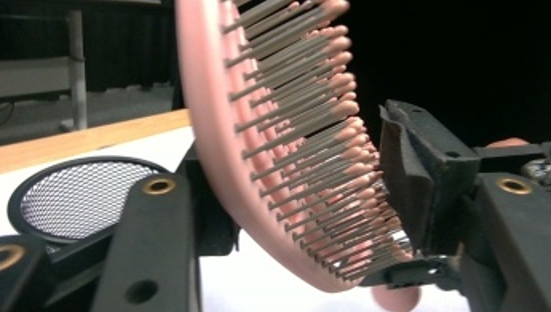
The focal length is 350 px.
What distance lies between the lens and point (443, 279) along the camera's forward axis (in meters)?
0.152

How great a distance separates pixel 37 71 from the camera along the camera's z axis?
150.6 centimetres

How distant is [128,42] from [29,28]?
22.22 inches

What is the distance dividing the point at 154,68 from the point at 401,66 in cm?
186.7

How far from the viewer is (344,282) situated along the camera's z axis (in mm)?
122

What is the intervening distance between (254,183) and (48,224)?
17.6 cm

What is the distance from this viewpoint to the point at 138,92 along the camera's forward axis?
2.362 metres

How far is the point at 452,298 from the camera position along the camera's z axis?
1.047 ft

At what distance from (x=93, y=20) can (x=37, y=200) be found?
2119 mm

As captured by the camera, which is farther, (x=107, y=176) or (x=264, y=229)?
(x=107, y=176)

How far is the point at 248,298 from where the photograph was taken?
0.281 m

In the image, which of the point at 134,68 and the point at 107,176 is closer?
the point at 107,176

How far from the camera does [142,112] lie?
2080 mm

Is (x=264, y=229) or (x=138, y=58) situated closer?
(x=264, y=229)

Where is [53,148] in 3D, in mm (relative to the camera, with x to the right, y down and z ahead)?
(-281, -11, 453)

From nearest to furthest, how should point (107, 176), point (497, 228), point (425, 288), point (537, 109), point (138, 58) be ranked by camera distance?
point (497, 228) → point (107, 176) → point (425, 288) → point (537, 109) → point (138, 58)

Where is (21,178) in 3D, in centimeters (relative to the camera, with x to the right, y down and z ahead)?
(-25.8, 2.2, 36.6)

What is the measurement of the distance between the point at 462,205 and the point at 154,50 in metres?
2.488

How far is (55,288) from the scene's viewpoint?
0.066 m

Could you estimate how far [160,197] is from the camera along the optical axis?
74 millimetres

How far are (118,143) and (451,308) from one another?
0.446 metres

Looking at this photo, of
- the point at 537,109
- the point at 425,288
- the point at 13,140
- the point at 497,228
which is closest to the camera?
the point at 497,228

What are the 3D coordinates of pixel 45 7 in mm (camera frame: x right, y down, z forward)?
(-626, -406, 959)
